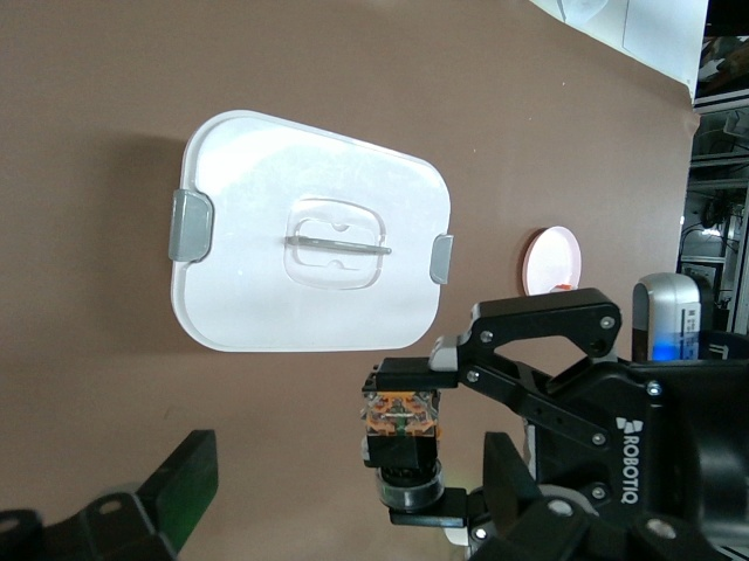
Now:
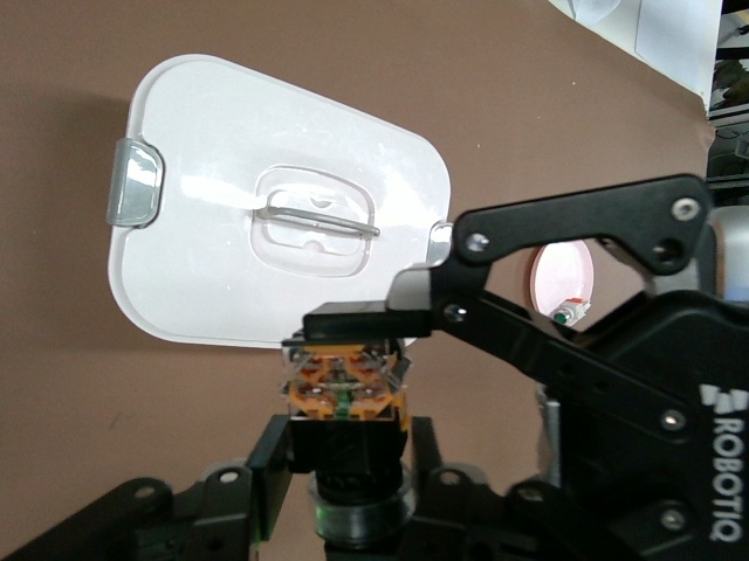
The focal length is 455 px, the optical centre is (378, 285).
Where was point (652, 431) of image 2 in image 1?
[587, 445]
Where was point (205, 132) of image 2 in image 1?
[245, 176]
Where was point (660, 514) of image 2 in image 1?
[592, 490]
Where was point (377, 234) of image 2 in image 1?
[388, 252]
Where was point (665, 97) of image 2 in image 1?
[651, 89]
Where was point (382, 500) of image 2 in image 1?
[425, 484]
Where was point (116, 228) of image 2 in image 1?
[177, 262]
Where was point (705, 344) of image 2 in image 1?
[617, 394]
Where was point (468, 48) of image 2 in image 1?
[464, 59]
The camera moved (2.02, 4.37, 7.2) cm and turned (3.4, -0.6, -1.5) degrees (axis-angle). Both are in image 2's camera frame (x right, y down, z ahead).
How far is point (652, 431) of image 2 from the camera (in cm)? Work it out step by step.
In image 1: (587, 445)
Lens distortion: small
Without the rotation = (587, 445) rotated by (-3.4, 0.6, 1.5) degrees = (593, 483)
Parallax in x = 593 - 652 = -59 px
Pixels from centre = 593 - 378 = 215 px
Depth = (focal length * move right - pixels from centre * move ahead) / parallax = (455 * 2.02 - 215 * 7.2) / (-59) = (919.1 - 1548) / (-59) = -628.9 / (-59) = 10.7 cm
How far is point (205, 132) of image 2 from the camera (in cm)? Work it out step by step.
In image 1: (245, 176)
Lens distortion: small
Without the rotation = (245, 176) rotated by (-3.4, 0.6, 1.5) degrees = (254, 201)
Parallax in y = 201 - 132 = 69 px
Pixels from centre = 201 - 285 = -84 px
Depth = (focal length * move down - pixels from centre * move ahead) / parallax = (455 * 4.37 - (-84) * 7.2) / 69 = (1988.35 - (-604.8)) / 69 = 2593.15 / 69 = 37.6 cm
